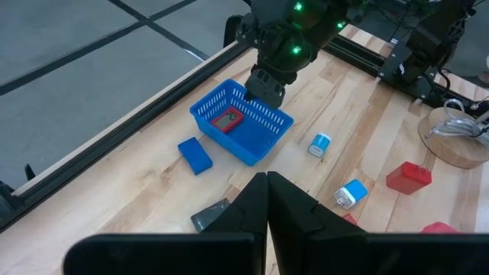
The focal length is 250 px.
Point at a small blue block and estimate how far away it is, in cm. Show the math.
Location: (195, 156)
Edge pixels: (187, 160), (203, 150)
Span in pixels = √((203 - 187)² + (160 - 150)²) = 19 px
True span ≈ 3.3 cm
Distance from the camera = focal length · true span / span in pixels = 250 · 3.3 / 19 = 43.4 cm
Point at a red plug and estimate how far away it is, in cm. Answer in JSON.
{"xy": [409, 178], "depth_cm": 41.8}
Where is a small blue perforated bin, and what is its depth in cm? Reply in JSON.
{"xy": [252, 138], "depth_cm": 46.8}
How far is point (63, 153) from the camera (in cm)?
126.1
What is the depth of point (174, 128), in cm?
45.9
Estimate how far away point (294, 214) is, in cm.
6.7
